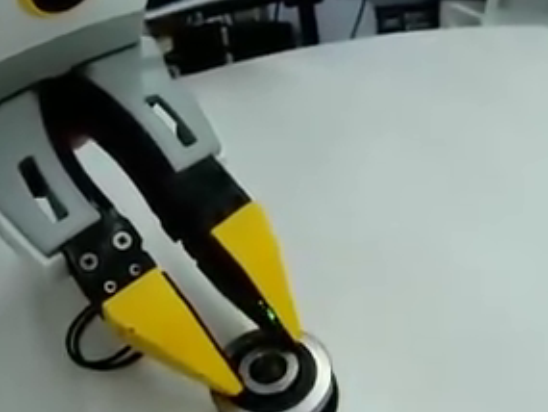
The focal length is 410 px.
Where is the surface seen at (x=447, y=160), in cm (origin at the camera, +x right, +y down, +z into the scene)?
(12.1, -3.3, 26.7)

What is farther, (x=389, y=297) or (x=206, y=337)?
(x=389, y=297)

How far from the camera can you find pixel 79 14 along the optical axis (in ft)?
0.314

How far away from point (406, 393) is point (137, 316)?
0.097 meters

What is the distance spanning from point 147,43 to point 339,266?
13.2cm

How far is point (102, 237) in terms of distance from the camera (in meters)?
0.116

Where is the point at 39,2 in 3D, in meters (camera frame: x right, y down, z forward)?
(-0.060, -0.054, 0.083)

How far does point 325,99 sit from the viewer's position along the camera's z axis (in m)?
0.395

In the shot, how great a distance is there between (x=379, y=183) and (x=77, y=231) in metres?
0.188

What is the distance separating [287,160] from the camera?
0.954 ft

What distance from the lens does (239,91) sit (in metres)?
0.452

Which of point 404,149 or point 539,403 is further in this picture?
point 404,149

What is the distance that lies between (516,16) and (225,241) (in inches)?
71.22

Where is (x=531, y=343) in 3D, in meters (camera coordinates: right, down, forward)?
(0.107, 0.055, 0.137)

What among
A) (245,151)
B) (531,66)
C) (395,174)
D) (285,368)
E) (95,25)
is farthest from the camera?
(531,66)

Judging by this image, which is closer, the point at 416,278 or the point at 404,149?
the point at 416,278

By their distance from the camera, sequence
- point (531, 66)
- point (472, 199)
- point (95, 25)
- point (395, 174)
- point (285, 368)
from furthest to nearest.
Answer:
1. point (531, 66)
2. point (395, 174)
3. point (472, 199)
4. point (285, 368)
5. point (95, 25)

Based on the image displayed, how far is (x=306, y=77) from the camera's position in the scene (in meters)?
0.463

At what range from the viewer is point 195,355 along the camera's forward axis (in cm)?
11.4

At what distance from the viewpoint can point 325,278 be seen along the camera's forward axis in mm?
188

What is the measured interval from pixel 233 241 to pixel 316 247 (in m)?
0.084

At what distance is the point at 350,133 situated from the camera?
1.044 feet

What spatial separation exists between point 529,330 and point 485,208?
0.300 ft
